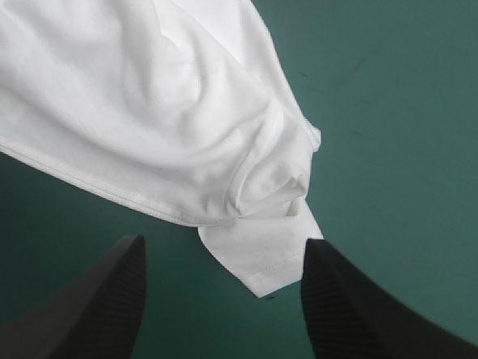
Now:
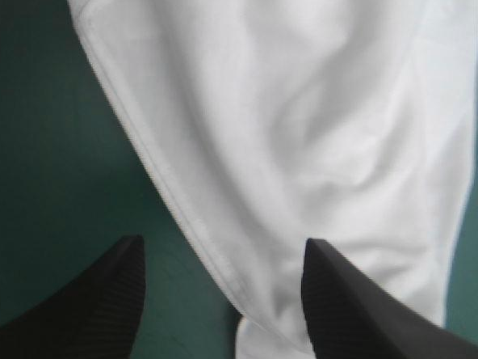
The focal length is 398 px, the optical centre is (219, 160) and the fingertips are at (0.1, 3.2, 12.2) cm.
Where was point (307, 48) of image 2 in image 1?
[105, 45]
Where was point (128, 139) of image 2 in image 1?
[55, 177]
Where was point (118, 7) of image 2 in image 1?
out of view
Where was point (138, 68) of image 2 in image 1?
[29, 134]
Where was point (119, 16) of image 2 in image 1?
out of view
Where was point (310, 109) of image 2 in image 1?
[135, 78]
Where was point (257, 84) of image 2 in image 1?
[96, 89]
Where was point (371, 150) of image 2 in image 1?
[192, 72]
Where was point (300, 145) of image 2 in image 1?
[145, 103]
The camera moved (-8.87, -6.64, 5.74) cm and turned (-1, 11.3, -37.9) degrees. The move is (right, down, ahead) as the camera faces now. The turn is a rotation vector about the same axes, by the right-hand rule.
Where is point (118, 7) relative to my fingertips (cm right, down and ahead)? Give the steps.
Same point in image 1: out of view, so can't triangulate
Depth by eye: about 16.6 cm
Right of the camera = (x - centre x) * depth / focal length = (118 - 219) * 16.6 / 398 = -4.2 cm
Down from the camera = (y - centre y) * depth / focal length = (7 - 160) * 16.6 / 398 = -6.4 cm
From the fingertips = (right, down, depth) - fingertips = (-4.2, -6.4, 16.6) - (0.1, 3.2, 12.2) = (-4.3, -9.6, 4.4) cm
Would the fingertips close on that exact spot? no
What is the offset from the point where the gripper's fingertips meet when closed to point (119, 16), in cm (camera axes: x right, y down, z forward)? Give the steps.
Same point in image 1: out of view, so can't triangulate
Depth by eye: about 16.6 cm
Right of the camera = (x - centre x) * depth / focal length = (119 - 219) * 16.6 / 398 = -4.2 cm
Down from the camera = (y - centre y) * depth / focal length = (16 - 160) * 16.6 / 398 = -6.0 cm
From the fingertips = (right, down, depth) - fingertips = (-4.2, -6.0, 16.6) - (0.1, 3.2, 12.2) = (-4.3, -9.2, 4.4) cm
Would the fingertips close on that exact spot? no
